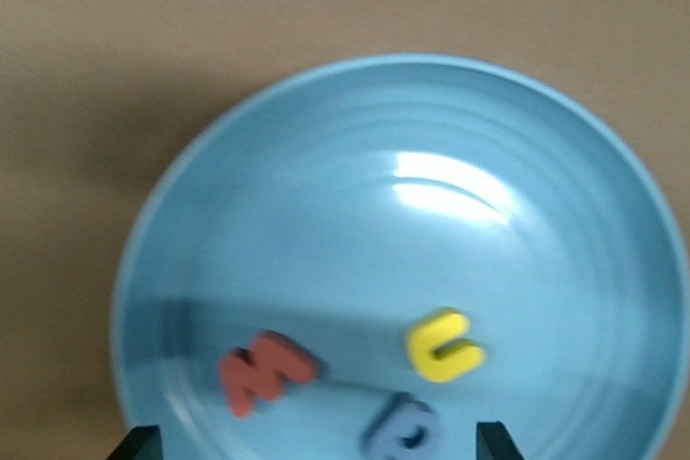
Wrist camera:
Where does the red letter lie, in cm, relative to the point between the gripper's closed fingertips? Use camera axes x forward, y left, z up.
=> (3.1, 2.7, 1.0)
